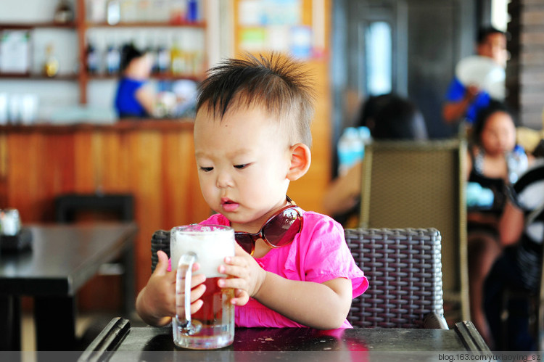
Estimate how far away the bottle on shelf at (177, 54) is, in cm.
588.7
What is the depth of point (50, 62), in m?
5.887
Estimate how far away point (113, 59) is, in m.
5.820
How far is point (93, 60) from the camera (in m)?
5.820
